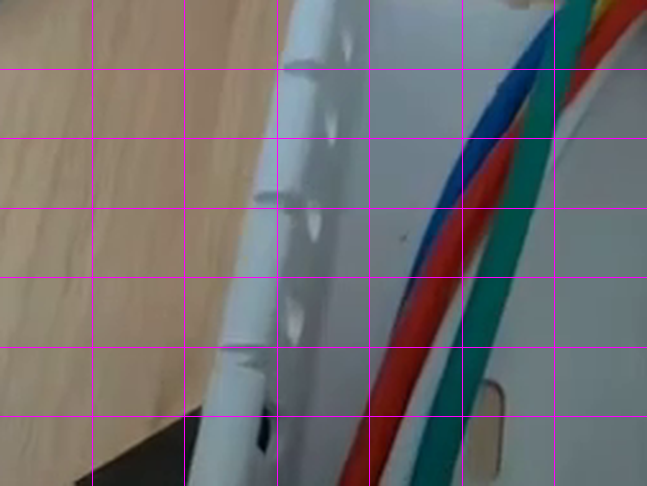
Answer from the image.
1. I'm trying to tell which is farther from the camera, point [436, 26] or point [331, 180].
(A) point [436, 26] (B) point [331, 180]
A
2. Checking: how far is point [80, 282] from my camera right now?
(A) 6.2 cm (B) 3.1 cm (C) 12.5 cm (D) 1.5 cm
C
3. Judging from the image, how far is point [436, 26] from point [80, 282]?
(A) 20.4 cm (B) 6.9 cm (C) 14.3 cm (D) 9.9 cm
B
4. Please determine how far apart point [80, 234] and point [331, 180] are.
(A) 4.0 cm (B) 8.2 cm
A
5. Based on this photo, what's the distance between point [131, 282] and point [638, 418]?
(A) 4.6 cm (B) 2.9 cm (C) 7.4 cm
C
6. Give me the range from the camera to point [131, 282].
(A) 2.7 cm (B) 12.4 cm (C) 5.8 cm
B
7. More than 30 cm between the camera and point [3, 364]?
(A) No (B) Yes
A
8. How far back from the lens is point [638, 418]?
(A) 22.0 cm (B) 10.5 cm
B
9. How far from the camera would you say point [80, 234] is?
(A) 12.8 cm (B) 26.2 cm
A
